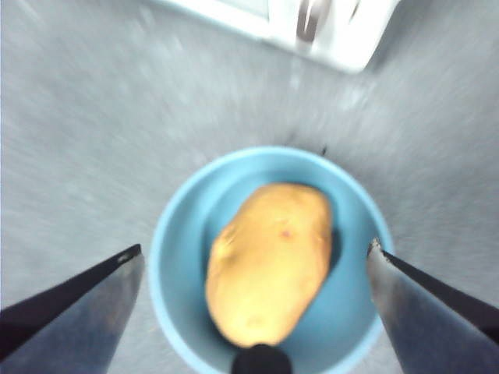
<question>Give the straight-line distance between the potato and the tool tip. Report lengths in centimeters.</question>
<answer>Approximately 4.5 cm</answer>
<question>Shift the hand to face the blue bowl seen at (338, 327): how much over and up or down (centimeters)?</question>
<answer>4.6 cm right and 7.0 cm down</answer>
<question>What forward distance along the gripper's pointing direction separates the fingertips from the blue bowl (centimeters)?</question>
<answer>Approximately 3.6 cm</answer>
